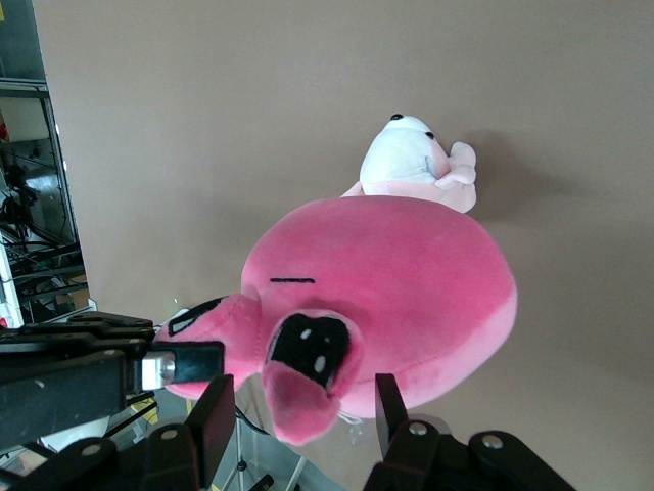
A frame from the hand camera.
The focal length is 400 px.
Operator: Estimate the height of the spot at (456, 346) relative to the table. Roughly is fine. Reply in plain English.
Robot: Its height is 15 in.
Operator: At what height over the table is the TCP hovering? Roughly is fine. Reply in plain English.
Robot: I'd estimate 18 in.
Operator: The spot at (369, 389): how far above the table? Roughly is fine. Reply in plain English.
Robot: Its height is 17 in.
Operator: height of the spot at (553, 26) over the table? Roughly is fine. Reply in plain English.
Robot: It's 0 in up.
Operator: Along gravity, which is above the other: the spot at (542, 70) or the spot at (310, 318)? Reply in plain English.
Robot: It's the spot at (310, 318).
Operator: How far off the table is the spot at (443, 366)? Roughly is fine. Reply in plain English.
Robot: Its height is 15 in.
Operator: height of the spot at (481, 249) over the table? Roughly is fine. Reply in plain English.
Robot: It's 13 in up.
